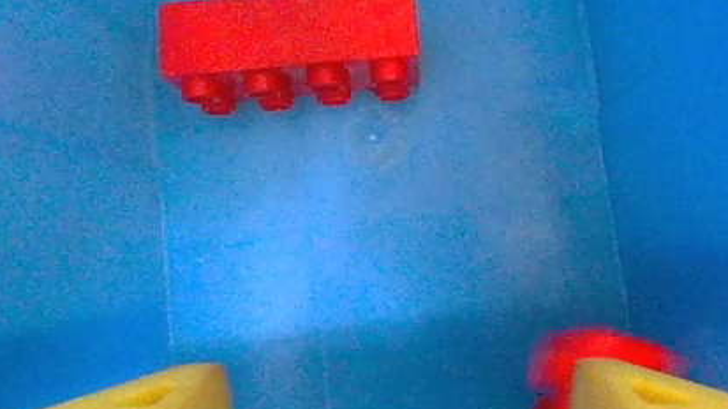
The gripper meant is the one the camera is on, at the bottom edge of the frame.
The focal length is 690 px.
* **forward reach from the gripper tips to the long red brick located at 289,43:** 9.3 centimetres
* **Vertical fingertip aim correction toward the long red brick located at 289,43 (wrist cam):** up
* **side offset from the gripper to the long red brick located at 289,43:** left by 2.6 centimetres
